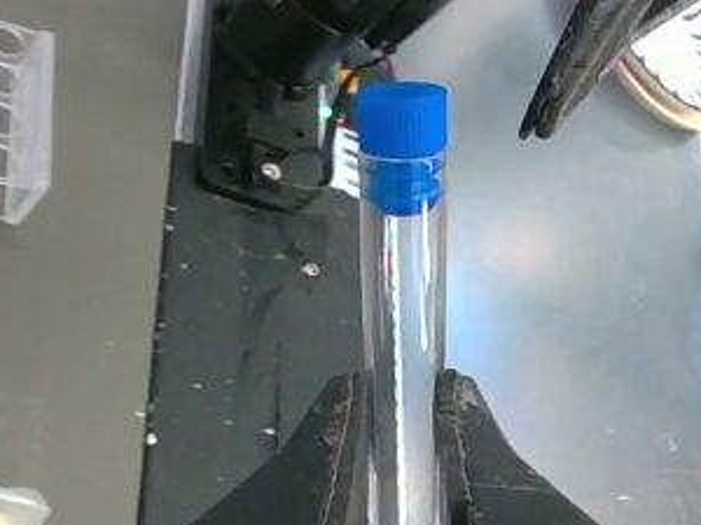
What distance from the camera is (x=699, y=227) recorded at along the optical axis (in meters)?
0.767

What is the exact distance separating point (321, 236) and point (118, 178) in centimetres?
11.2

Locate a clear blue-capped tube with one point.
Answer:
(403, 304)

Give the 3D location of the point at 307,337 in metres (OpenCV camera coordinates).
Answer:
(-0.021, 0.037, 0.452)

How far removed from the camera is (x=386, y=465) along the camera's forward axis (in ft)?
0.465

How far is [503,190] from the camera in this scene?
0.609 m

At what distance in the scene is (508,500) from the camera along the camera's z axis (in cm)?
9.1

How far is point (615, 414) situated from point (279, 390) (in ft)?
0.858

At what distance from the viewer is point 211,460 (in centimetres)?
39.5

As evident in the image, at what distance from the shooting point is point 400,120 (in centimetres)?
12.0

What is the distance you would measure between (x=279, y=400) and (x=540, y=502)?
343 mm

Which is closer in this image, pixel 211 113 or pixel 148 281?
pixel 148 281

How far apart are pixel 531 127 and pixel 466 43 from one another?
525 mm

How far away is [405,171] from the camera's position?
123 millimetres

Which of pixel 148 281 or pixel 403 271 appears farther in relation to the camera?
pixel 148 281

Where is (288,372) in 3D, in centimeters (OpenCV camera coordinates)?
(-2.9, 5.2, 43.7)

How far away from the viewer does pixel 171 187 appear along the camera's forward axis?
442 millimetres

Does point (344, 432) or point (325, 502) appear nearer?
point (325, 502)
